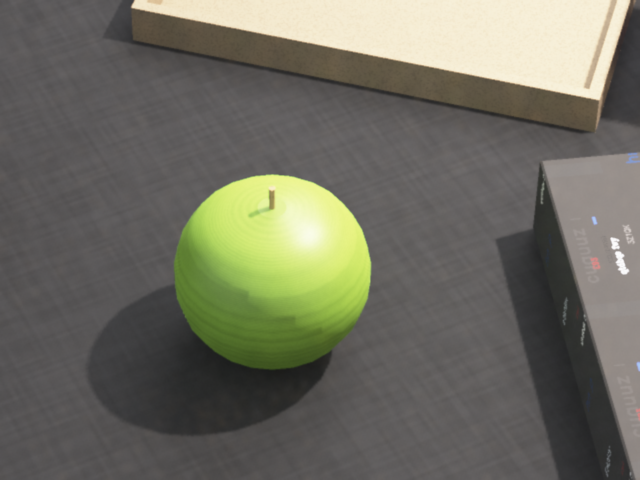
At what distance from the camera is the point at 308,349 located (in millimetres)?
913

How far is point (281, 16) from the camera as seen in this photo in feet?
3.568

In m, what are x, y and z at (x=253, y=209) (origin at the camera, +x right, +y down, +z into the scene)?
(-0.025, -0.011, 0.907)

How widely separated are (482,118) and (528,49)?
0.156 feet

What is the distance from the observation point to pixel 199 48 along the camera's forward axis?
107.2 cm

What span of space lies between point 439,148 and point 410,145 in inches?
0.49

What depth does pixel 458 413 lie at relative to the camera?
0.929 m

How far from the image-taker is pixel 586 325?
91.2 cm

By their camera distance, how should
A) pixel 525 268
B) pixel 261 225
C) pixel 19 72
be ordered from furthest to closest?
pixel 19 72
pixel 525 268
pixel 261 225

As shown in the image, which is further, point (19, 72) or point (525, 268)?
point (19, 72)

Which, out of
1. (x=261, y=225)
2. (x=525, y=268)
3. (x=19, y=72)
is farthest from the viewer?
(x=19, y=72)

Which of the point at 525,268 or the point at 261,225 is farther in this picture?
the point at 525,268

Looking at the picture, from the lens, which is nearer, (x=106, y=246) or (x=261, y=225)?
(x=261, y=225)

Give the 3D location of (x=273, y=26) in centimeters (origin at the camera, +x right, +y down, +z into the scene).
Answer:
(-2.1, -9.5, 108.3)

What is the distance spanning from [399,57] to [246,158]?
81mm

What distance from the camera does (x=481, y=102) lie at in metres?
1.047

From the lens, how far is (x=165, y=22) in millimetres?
1067

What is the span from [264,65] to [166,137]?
0.062 meters

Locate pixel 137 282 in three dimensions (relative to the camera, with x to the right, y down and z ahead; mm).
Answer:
(-73, 17, 975)

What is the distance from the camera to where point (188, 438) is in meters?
0.919

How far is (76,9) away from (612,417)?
0.346 meters

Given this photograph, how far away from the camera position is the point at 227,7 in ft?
3.581

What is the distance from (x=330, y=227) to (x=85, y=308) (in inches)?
4.60
